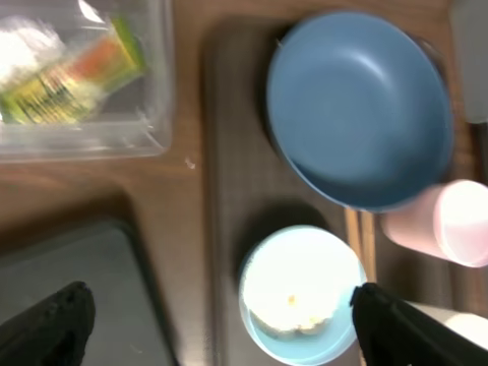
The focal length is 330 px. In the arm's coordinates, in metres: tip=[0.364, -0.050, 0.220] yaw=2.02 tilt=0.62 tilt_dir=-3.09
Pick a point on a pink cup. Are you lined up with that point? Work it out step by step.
Pink cup: at (448, 225)
Spot straight below the gripper: (156, 243)
Offset right in the image: about 0.250 m
Offset up in the image: about 0.019 m
Image right, in the arm's axes = (cos(yaw), sin(yaw)) = (cos(2.02), sin(2.02)) = (-0.434, 0.901)
Image up, in the arm's axes = (-sin(yaw), cos(yaw)) = (-0.901, -0.434)
Move = offset right * image right + offset up * image up = 0.250 * (-0.434, 0.901) + 0.019 * (-0.901, -0.434) = (-0.126, 0.217) m
Goal = tip + move = (0.364, -0.050) + (-0.126, 0.217) = (0.238, 0.167) m
Distance to move = sqrt((-0.126)^2 + 0.217^2) = 0.251 m
Lined up (within 0.02 m)? 0.251 >= 0.02, so no
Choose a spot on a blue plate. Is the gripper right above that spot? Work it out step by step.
Blue plate: at (358, 102)
Spot straight below the gripper: (156, 243)
Offset right in the image: about 0.219 m
Offset up in the image: about 0.157 m
Image right, in the arm's axes = (cos(yaw), sin(yaw)) = (cos(2.02), sin(2.02)) = (-0.434, 0.901)
Image up, in the arm's axes = (-sin(yaw), cos(yaw)) = (-0.901, -0.434)
Move = offset right * image right + offset up * image up = 0.219 * (-0.434, 0.901) + 0.157 * (-0.901, -0.434) = (-0.237, 0.129) m
Goal = tip + move = (0.364, -0.050) + (-0.237, 0.129) = (0.127, 0.079) m
Distance to move = sqrt((-0.237)^2 + 0.129^2) = 0.270 m
Lined up (within 0.02 m)? 0.270 >= 0.02, so no
